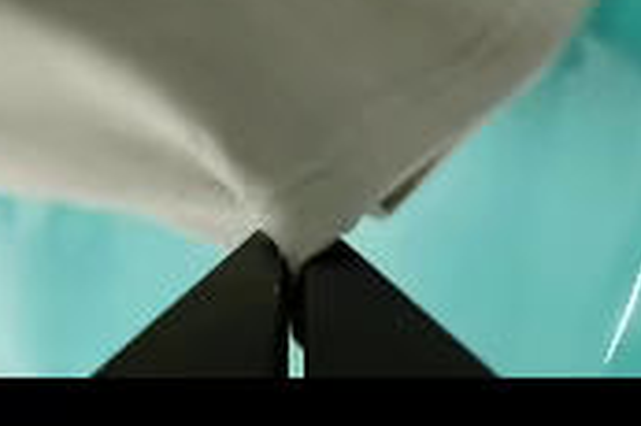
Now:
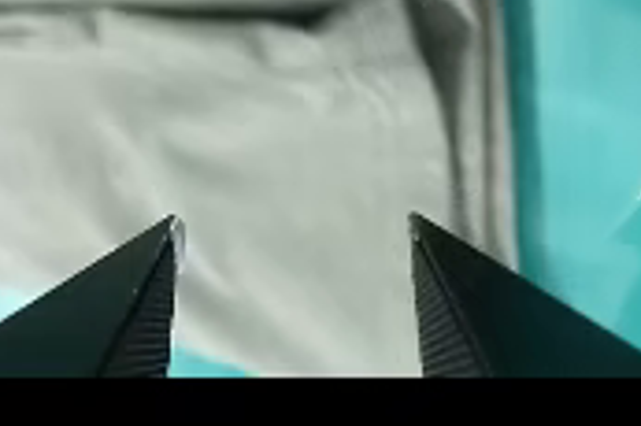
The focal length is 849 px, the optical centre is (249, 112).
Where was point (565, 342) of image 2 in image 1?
on the gripper
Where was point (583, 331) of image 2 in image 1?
on the gripper
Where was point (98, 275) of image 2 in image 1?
on the gripper
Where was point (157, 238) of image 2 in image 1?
on the gripper
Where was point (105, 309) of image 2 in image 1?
on the gripper
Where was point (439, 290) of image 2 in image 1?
on the gripper
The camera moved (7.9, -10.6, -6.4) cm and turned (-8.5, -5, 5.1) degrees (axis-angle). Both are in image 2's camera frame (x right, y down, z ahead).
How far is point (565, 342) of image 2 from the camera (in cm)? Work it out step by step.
Same point in image 1: it moves with the camera, so can't triangulate
Depth ≈ 11.6 cm
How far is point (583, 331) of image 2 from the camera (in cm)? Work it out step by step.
Same point in image 1: it moves with the camera, so can't triangulate
Depth ≈ 12.0 cm
